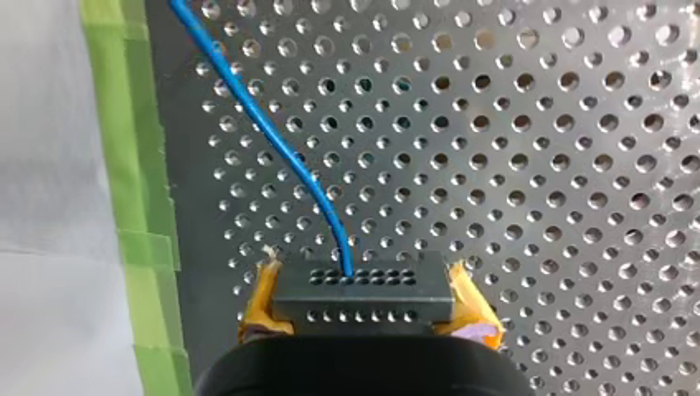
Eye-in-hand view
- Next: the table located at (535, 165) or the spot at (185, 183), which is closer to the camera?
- The table located at (535, 165).
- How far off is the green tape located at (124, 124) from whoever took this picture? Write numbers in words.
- Twelve inches.
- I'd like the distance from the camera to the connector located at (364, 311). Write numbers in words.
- Four inches.
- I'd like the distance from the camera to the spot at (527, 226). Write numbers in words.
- Eleven inches.
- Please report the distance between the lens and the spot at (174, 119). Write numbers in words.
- Eleven inches.
